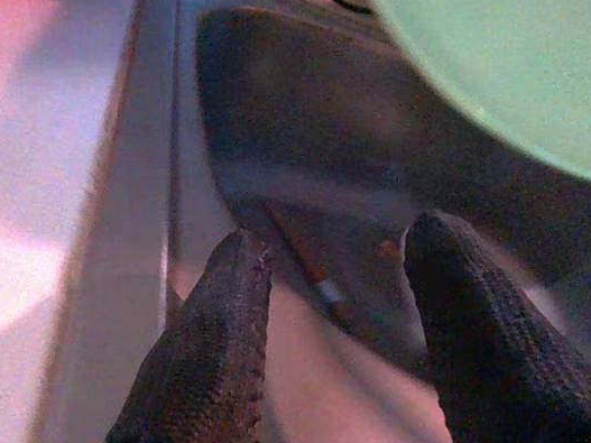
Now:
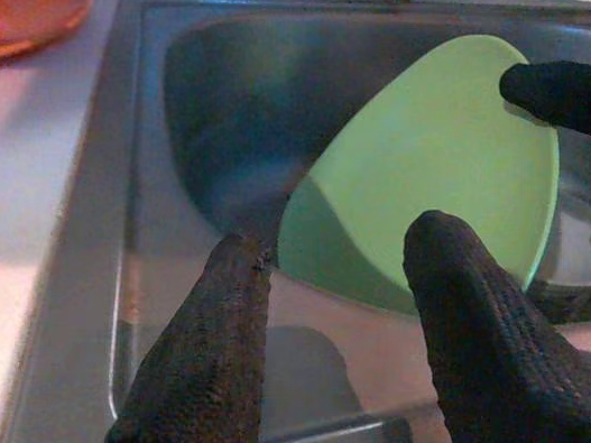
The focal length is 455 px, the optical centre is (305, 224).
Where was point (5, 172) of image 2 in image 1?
[25, 117]
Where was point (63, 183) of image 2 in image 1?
[94, 150]
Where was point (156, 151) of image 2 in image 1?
[196, 139]
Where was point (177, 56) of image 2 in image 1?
[206, 32]
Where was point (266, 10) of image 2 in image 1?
[297, 10]
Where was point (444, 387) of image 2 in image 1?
on the gripper
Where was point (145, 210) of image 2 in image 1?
[190, 207]
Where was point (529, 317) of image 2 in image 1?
on the gripper
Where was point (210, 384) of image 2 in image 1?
on the gripper
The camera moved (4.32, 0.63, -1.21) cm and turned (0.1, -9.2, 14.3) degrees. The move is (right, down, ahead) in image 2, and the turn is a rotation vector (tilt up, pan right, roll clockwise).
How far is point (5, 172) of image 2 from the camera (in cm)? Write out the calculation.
Same point in image 1: (25, 117)
Lens distortion: small
Without the rotation = (25, 117) rotated by (-0.1, 9.2, -14.3) degrees = (101, 184)
Disparity in x = 101 - 5 = 96 px
Pixels from centre = 101 - 305 = -204 px
Depth = (focal length × move right - pixels from centre × move ahead) / disparity = (455 × 4.32 - (-204) × (-1.21)) / 96 = (1965.6 - 246.84) / 96 = 1718.76 / 96 = 17.9 cm
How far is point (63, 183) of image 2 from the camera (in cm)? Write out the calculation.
Same point in image 1: (94, 150)
Lens distortion: small
Without the rotation = (94, 150) rotated by (-0.1, 9.2, -14.3) degrees = (166, 198)
Disparity in x = 166 - 63 = 103 px
Pixels from centre = 166 - 305 = -139 px
Depth = (focal length × move right - pixels from centre × move ahead) / disparity = (455 × 4.32 - (-139) × (-1.21)) / 103 = (1965.6 - 168.19) / 103 = 1797.41 / 103 = 17.5 cm
